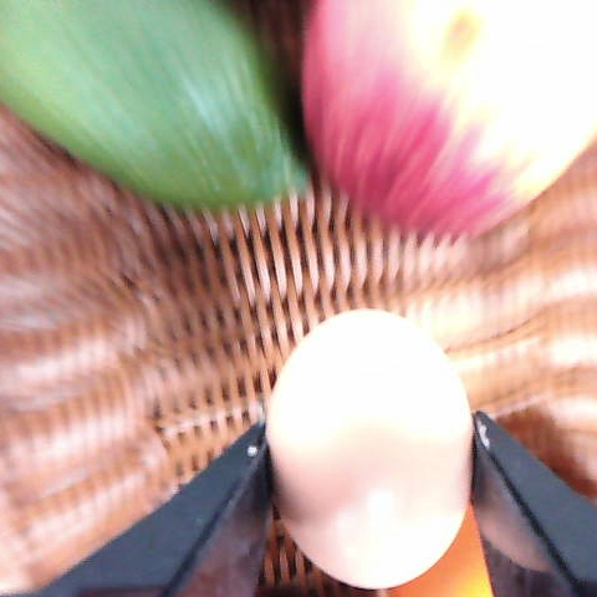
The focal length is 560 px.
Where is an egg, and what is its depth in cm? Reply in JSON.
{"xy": [370, 416], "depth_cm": 9.8}
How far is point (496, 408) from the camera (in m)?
0.195
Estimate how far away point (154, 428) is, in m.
0.182
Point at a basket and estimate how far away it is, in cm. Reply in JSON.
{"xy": [134, 326], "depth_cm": 17.8}
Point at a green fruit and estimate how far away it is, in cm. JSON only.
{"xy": [159, 92], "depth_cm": 12.6}
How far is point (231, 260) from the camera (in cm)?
18.2
